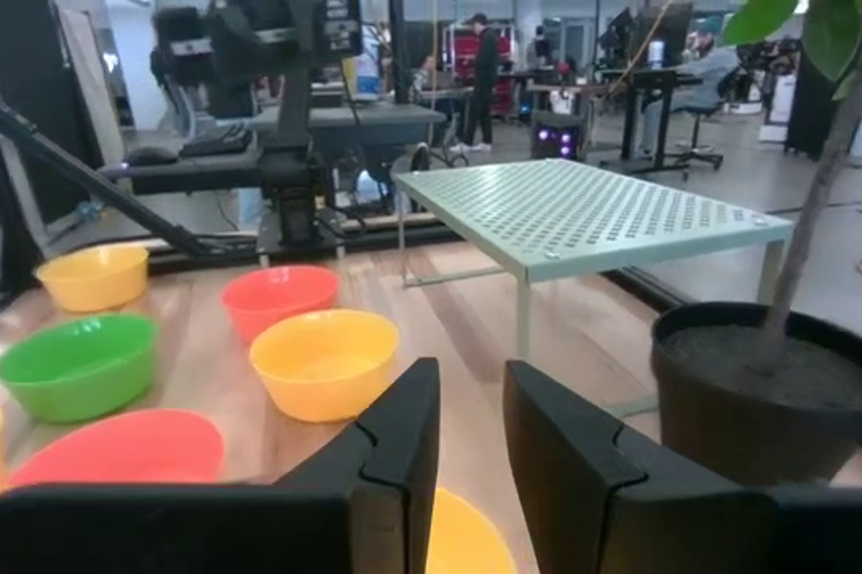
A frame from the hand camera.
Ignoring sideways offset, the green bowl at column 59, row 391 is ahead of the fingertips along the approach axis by 23.6 cm.
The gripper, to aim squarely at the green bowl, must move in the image down.
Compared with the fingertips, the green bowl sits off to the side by 28.3 cm left.
